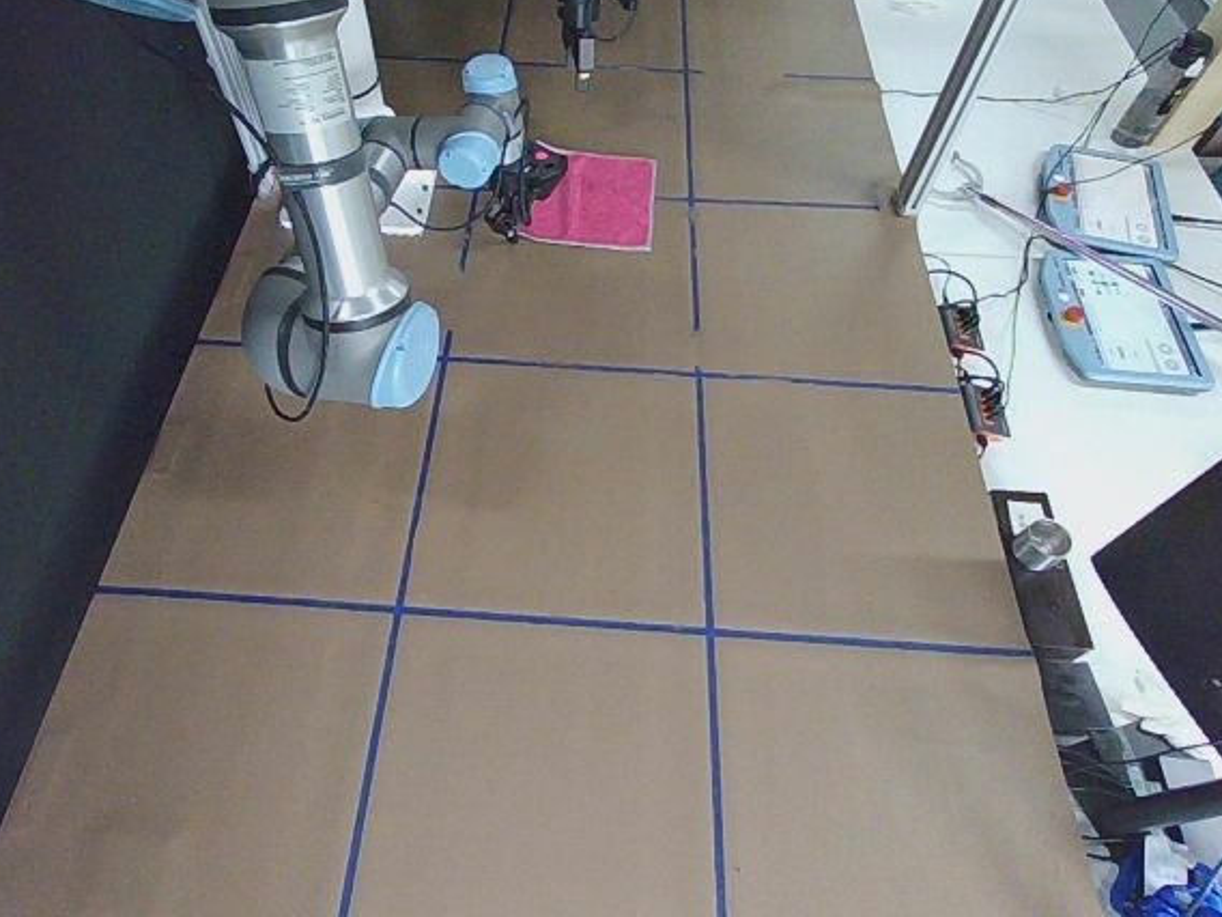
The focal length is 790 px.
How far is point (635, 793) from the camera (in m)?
0.902
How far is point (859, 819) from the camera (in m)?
0.887
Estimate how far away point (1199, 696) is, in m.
0.898
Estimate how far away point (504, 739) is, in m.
0.934
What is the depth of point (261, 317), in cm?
87.8
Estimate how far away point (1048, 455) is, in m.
1.275
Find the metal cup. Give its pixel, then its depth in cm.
(1040, 545), 108.5 cm
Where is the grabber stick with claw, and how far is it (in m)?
(977, 192), 1.627 m
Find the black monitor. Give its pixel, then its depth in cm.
(1177, 567), 87.8 cm
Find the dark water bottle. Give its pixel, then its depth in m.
(1190, 52), 1.566 m
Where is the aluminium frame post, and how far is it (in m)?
(975, 69), 1.191 m
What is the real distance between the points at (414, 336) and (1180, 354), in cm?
133.7
